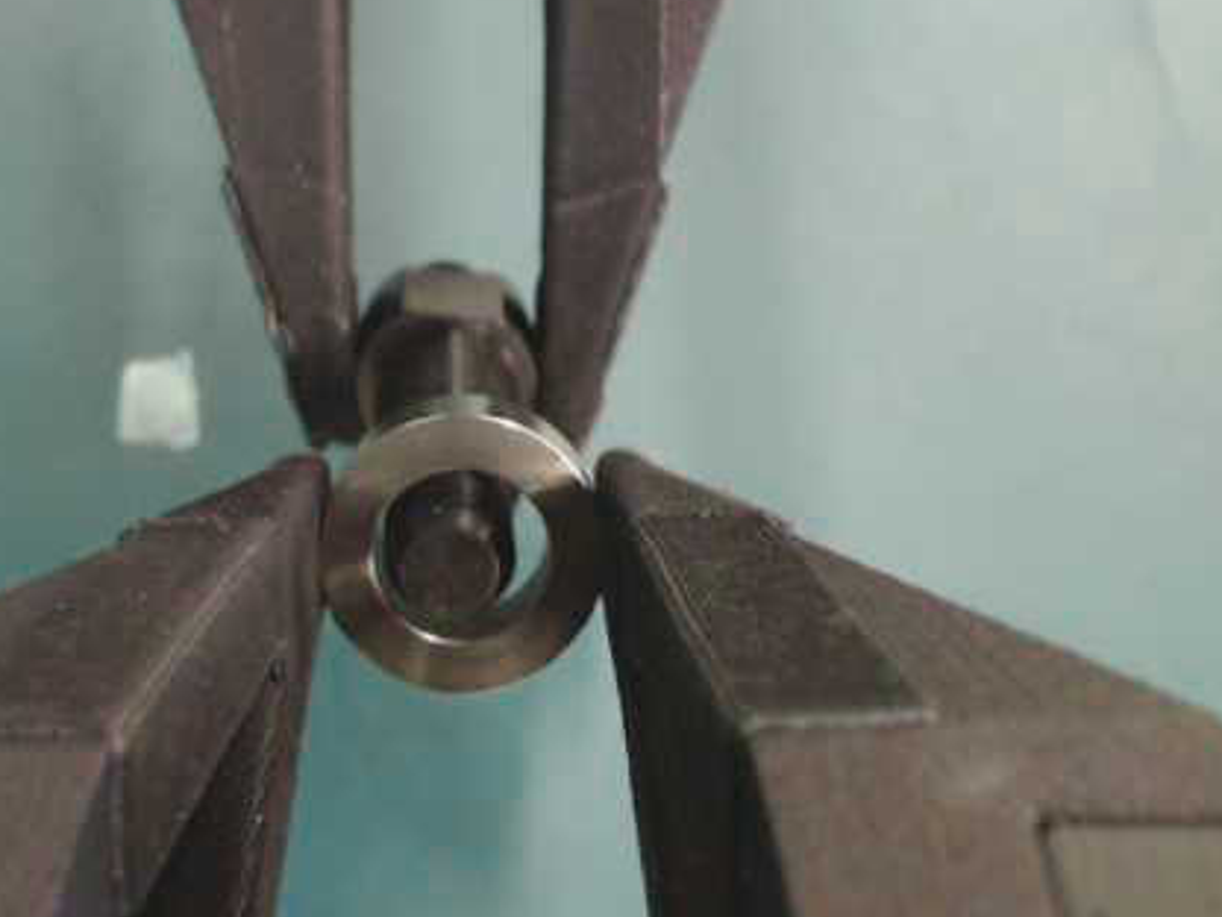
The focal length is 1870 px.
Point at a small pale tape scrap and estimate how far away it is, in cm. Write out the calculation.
Location: (157, 404)
Opposite edges: (116, 401), (201, 401)
Size in the image = 201 - 116 = 85 px
Actual size: about 1.2 cm
Distance = focal length * actual size / size in the image = 1870 * 1.2 / 85 = 26.4 cm
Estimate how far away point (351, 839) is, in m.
0.248
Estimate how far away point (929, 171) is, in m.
0.327
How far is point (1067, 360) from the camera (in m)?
0.309
